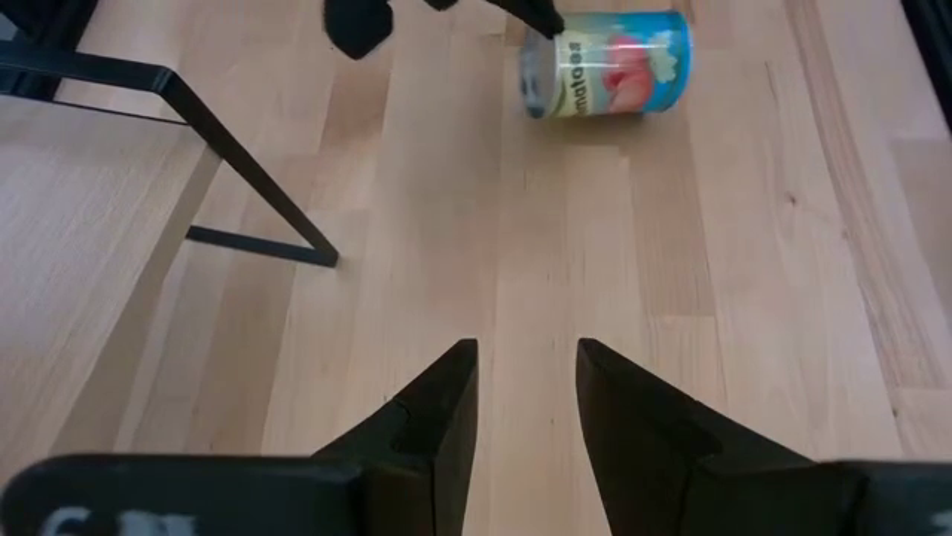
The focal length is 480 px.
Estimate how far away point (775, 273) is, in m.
0.317
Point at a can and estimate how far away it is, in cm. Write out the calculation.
Location: (613, 66)
Edges: (520, 66), (691, 61)
Size in the image = sqrt((691 - 520)^2 + (66 - 61)^2) = 171 px
Real size ≈ 11.5 cm
Distance from the camera = focal length * real size / size in the image = 480 * 11.5 / 171 = 32.3 cm
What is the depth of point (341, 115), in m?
0.386
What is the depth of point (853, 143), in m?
0.350
